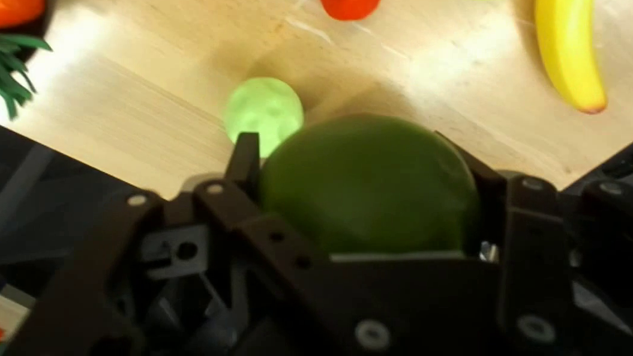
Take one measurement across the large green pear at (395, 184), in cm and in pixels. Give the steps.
Actual span ≈ 6.2 cm
Edges: (261, 184), (476, 184)
Span in the image = 476 − 261 = 215 px
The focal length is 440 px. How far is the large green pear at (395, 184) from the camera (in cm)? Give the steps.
Distance from the camera = focal length × actual span ÷ span in the image = 440 × 6.2 ÷ 215 = 12.7 cm
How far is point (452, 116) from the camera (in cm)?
38.7
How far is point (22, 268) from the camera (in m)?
1.244
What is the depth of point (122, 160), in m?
0.432
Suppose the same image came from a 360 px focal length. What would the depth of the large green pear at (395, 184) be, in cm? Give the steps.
Distance from the camera = focal length × actual span ÷ span in the image = 360 × 6.2 ÷ 215 = 10.4 cm
